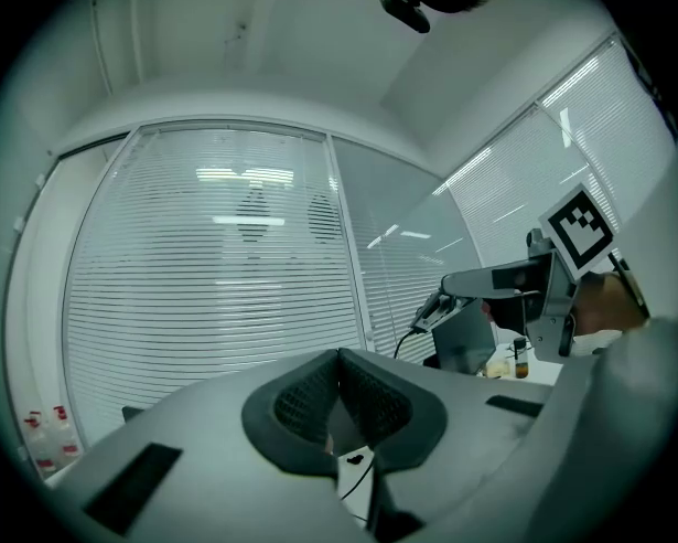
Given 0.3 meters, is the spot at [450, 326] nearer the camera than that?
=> no
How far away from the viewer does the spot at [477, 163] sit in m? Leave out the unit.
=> 1.140
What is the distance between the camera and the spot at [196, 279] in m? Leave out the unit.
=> 0.478
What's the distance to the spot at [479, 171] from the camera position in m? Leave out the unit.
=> 1.147
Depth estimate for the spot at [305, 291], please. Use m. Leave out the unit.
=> 0.619
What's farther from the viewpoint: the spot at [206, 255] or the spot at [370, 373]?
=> spot at [206, 255]
